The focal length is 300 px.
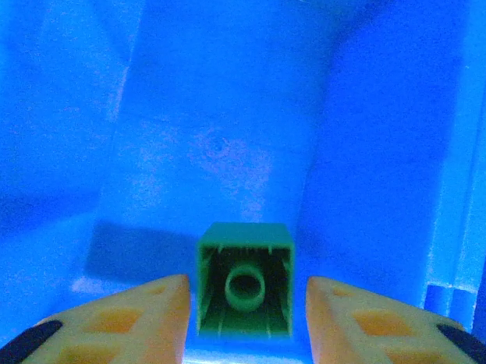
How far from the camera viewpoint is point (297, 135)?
203mm

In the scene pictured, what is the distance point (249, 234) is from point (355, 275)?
7.1 centimetres

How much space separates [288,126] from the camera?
202mm

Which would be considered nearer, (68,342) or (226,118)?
(68,342)

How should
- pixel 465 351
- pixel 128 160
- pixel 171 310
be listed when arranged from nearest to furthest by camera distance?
pixel 465 351 → pixel 171 310 → pixel 128 160

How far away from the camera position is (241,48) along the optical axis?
0.196 m

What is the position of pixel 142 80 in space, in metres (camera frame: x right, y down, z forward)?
(-0.062, -0.062, 0.185)

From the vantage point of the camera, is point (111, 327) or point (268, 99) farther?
point (268, 99)

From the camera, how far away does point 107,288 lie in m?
0.182

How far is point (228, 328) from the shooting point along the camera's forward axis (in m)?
0.086

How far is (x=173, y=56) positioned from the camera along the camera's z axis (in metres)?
0.188

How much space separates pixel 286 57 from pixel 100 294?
0.190 metres

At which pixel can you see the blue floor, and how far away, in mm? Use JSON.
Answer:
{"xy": [220, 150], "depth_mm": 194}

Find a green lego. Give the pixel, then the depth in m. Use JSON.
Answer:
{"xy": [244, 286], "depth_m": 0.096}

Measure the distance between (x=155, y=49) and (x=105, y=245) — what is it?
0.405ft

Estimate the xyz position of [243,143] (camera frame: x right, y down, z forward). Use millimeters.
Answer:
(0, -25, 197)

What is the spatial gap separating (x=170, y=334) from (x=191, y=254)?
0.390ft

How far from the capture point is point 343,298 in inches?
2.90

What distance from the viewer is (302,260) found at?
0.187 m
